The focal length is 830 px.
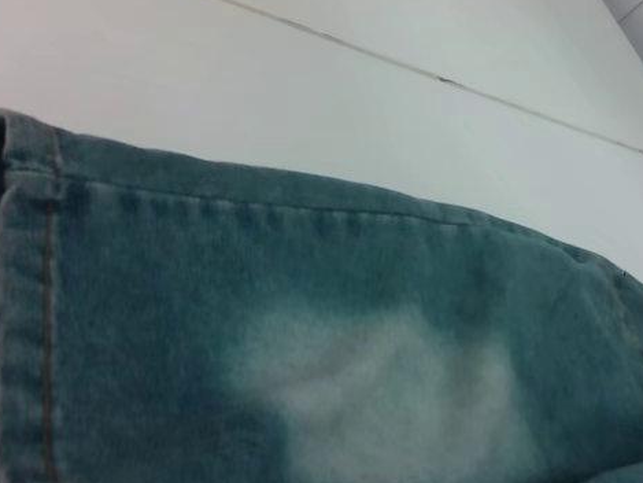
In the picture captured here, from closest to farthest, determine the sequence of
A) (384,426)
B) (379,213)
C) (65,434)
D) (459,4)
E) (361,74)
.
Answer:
(65,434) < (384,426) < (379,213) < (361,74) < (459,4)

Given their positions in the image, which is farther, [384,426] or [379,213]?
[379,213]

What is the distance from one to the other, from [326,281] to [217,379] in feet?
0.26

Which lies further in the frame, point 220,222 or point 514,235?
point 514,235

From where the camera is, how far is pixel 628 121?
774 millimetres

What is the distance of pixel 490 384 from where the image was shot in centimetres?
37.5

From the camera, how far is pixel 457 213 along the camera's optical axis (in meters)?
0.43

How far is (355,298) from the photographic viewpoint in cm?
35.1

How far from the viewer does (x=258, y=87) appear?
15.99 inches

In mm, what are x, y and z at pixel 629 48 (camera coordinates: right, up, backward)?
(343, 214, -937)

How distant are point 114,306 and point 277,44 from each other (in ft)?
0.70

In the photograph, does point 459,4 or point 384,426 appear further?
point 459,4

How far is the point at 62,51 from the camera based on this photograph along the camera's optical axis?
0.33 meters

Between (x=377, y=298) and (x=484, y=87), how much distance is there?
28.6 cm

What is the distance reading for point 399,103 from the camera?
19.43 inches

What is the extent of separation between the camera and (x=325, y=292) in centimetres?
34.2

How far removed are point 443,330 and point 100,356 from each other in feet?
0.56

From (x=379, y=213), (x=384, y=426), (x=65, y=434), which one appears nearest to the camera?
(x=65, y=434)

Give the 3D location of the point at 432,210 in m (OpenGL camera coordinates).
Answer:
(0.056, 0.016, -0.420)

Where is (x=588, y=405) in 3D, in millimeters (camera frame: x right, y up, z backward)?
(131, -80, -405)

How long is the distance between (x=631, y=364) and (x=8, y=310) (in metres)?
0.34

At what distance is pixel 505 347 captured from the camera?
1.302ft

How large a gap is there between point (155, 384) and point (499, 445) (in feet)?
0.54
